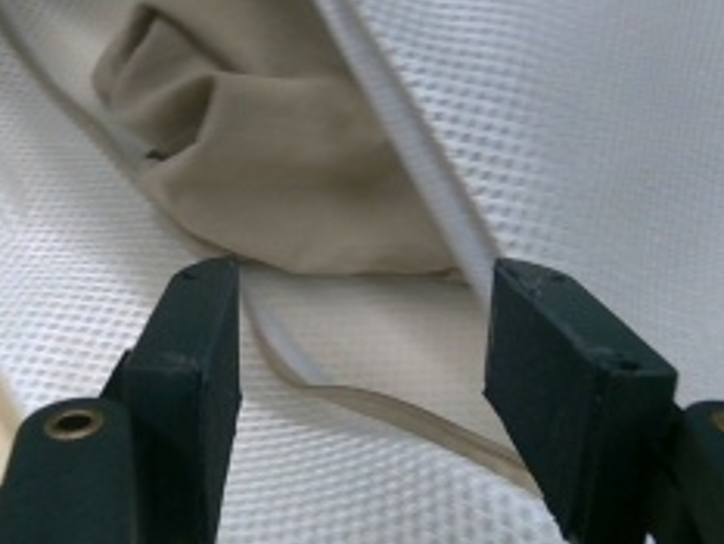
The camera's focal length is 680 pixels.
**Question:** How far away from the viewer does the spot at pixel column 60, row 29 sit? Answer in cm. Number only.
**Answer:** 29.3

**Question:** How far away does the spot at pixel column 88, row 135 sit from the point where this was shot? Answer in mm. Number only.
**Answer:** 259

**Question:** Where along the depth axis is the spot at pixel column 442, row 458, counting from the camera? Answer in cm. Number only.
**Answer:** 17.1

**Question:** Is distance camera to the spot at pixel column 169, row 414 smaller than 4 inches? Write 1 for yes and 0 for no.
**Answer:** 1

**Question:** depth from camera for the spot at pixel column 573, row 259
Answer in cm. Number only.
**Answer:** 19.6

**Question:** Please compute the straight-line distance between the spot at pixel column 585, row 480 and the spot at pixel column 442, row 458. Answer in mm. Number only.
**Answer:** 96

